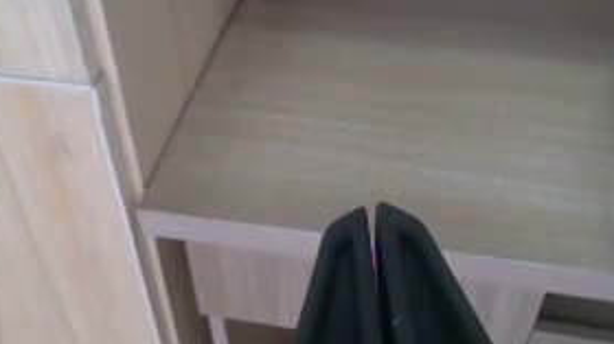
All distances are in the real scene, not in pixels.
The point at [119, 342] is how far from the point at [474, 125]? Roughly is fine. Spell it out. three hundred fifty millimetres
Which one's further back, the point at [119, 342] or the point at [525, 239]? the point at [119, 342]
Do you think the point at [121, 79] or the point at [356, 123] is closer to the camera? the point at [121, 79]
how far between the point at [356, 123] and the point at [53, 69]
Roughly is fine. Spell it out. two hundred thirty-five millimetres
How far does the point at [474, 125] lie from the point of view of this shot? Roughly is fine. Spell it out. five hundred sixty-nine millimetres
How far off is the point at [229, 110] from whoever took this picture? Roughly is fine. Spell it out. five hundred seventy-eight millimetres
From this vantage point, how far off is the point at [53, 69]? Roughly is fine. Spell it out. four hundred thirty-one millimetres
